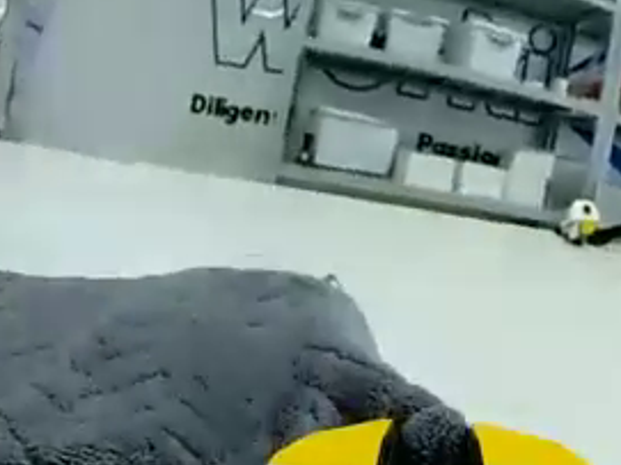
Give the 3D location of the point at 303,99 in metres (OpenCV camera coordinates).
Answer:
(-0.052, -0.714, 2.563)

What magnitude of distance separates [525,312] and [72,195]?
54.3 centimetres

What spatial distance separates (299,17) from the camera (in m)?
2.49

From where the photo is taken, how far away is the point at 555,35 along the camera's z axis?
8.097 feet

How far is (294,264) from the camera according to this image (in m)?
0.46

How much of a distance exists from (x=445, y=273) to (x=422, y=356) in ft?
0.72

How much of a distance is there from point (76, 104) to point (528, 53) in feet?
8.69

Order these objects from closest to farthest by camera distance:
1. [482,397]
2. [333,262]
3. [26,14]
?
1. [482,397]
2. [333,262]
3. [26,14]

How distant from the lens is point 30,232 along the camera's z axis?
0.41m

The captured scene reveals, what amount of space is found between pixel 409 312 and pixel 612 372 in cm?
16.6

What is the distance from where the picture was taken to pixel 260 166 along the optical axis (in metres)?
2.64

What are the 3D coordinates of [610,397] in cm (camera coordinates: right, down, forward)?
(18.3, 10.9, 25.0)

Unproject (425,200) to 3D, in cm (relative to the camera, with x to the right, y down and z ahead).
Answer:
(51.0, -14.2, 211.5)

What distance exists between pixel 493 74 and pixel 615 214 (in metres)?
0.87

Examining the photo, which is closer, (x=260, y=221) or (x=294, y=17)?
(x=260, y=221)

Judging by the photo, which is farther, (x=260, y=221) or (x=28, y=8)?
(x=28, y=8)

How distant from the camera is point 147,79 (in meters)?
2.52

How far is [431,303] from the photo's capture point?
15.85 inches

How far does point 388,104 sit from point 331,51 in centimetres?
68.6

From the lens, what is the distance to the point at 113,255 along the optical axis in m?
0.40

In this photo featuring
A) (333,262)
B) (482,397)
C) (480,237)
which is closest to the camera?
(482,397)

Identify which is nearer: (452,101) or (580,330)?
(580,330)

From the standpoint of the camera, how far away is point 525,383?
10.59 inches
